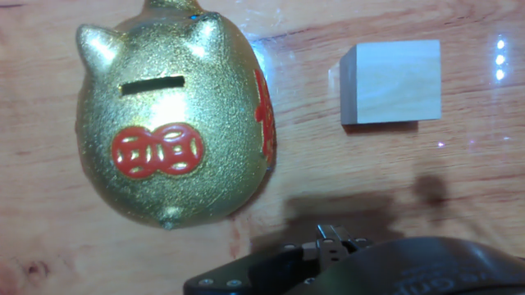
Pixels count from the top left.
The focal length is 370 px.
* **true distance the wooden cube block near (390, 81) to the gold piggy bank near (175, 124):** 6 in
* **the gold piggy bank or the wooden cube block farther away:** The wooden cube block
